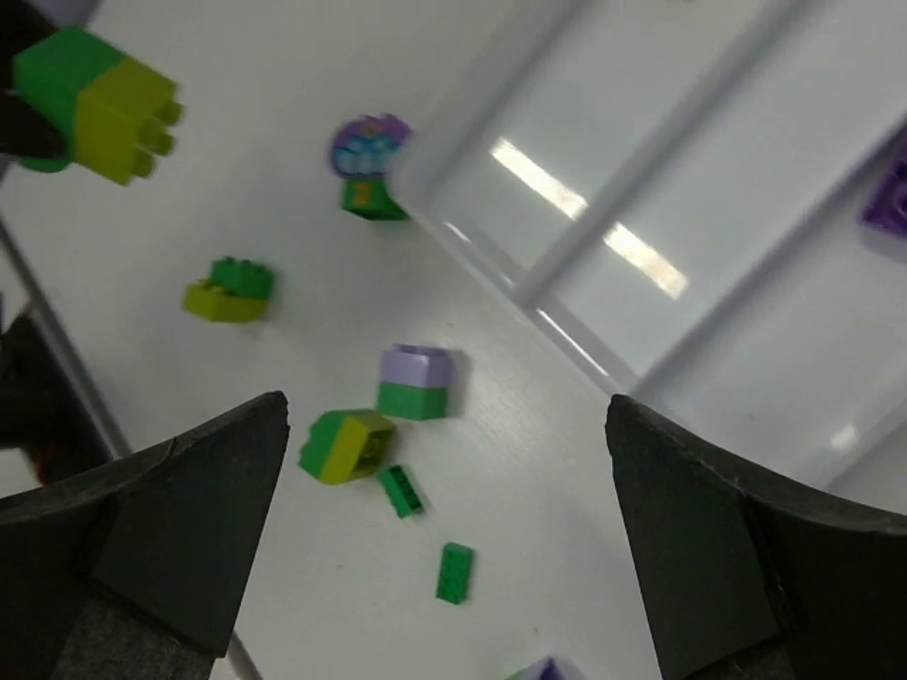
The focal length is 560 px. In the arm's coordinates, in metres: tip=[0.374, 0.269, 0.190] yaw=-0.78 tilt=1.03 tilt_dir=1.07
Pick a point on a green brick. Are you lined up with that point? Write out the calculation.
Green brick: pixel (407, 403)
Going straight down, the gripper lands at: (592, 398)
Offset right in the picture ≈ -0.101 m
Offset up in the picture ≈ -0.003 m
Picture right, in the arm's axes = (cos(yaw), sin(yaw)) = (cos(-0.78), sin(-0.78)) = (0.711, -0.703)
Picture up, in the arm's axes = (-sin(yaw), cos(yaw)) = (0.703, 0.711)
Move = offset right × picture right + offset up × picture up = -0.101 × (0.711, -0.703) + (-0.003) × (0.703, 0.711) = (-0.074, 0.069) m
Target = tip + move = (0.374, 0.269) + (-0.074, 0.069) = (0.300, 0.338) m
Length of the move = √((-0.074)² + 0.069²) = 0.101 m
Lined up (within 0.02 m)? 0.101 ≥ 0.02, so no
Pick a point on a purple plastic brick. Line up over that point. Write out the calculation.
Purple plastic brick: pixel (407, 364)
Going straight down, the gripper lands at: (592, 398)
Offset right in the picture ≈ -0.101 m
Offset up in the picture ≈ 0.020 m
Picture right, in the arm's axes = (cos(yaw), sin(yaw)) = (cos(-0.78), sin(-0.78)) = (0.711, -0.703)
Picture up, in the arm's axes = (-sin(yaw), cos(yaw)) = (0.703, 0.711)
Move = offset right × picture right + offset up × picture up = -0.101 × (0.711, -0.703) + 0.020 × (0.703, 0.711) = (-0.058, 0.085) m
Target = tip + move = (0.374, 0.269) + (-0.058, 0.085) = (0.316, 0.354) m
Length of the move = √((-0.058)² + 0.085²) = 0.103 m
Lined up before moving (within 0.02 m)? 0.103 ≥ 0.02, so no
